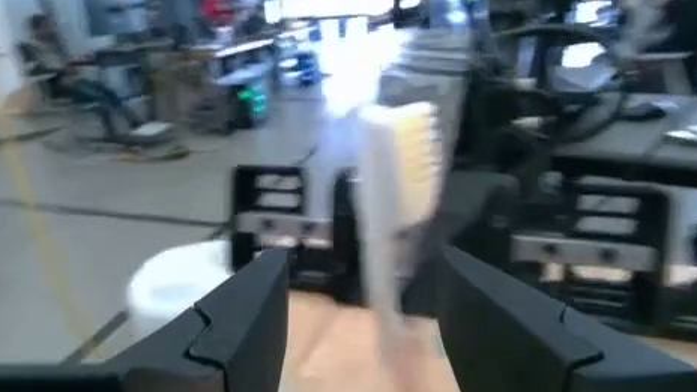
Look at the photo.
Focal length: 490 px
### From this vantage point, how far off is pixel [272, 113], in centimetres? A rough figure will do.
Estimated at 533 centimetres.

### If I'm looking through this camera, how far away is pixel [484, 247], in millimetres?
Estimated at 198 millimetres.

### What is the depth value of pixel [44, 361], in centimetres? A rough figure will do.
184 centimetres from the camera.

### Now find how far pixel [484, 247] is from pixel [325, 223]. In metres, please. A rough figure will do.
roughly 0.07 metres

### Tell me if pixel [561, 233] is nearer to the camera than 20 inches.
Yes

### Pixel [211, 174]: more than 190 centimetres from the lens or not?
Yes

